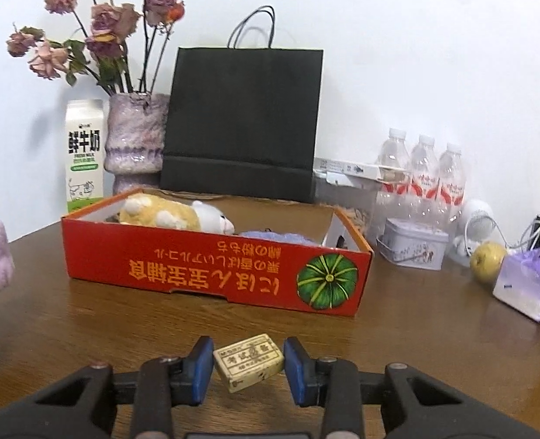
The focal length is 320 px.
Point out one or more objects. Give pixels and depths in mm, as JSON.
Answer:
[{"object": "small cream eraser", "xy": [248, 361], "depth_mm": 133}]

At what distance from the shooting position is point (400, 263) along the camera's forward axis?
1.620 ft

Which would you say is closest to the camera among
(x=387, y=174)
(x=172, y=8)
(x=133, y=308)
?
(x=133, y=308)

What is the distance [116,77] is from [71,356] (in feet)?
1.631

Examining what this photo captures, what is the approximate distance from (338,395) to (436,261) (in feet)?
1.639

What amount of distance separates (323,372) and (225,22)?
667mm

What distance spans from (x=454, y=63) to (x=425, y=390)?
0.690 metres

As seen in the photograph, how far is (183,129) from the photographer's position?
52.0 cm

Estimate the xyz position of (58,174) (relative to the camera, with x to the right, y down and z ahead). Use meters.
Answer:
(-0.514, -0.131, 0.676)

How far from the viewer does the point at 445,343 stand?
277 mm

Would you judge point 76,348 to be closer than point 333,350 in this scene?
Yes

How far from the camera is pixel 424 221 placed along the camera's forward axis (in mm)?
566

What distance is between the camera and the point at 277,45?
22.77 inches

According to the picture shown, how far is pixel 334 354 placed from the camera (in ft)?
0.814

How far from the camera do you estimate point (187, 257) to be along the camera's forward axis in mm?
301

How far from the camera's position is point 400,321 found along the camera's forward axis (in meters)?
0.315

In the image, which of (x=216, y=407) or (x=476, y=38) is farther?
(x=476, y=38)

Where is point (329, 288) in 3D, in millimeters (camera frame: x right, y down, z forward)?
(58, 65, 304)
